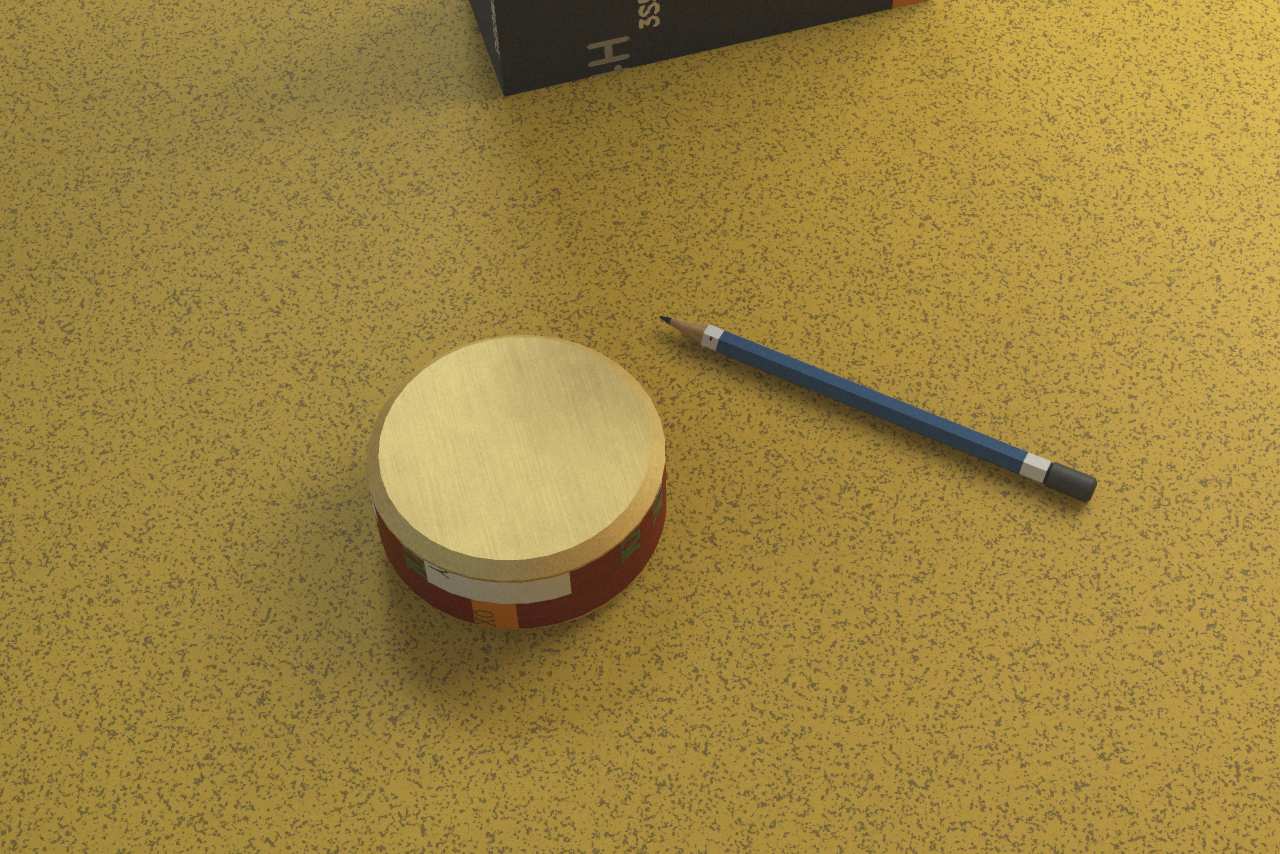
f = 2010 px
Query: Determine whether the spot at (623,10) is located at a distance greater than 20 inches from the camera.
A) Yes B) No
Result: A) Yes
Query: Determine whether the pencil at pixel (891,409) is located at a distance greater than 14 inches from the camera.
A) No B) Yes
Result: B) Yes
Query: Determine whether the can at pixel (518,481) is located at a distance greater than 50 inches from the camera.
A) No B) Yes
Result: A) No
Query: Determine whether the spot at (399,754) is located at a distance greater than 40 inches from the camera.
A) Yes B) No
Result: B) No
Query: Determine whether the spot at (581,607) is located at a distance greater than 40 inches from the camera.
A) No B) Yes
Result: A) No
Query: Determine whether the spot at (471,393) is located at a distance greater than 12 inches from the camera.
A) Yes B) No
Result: A) Yes
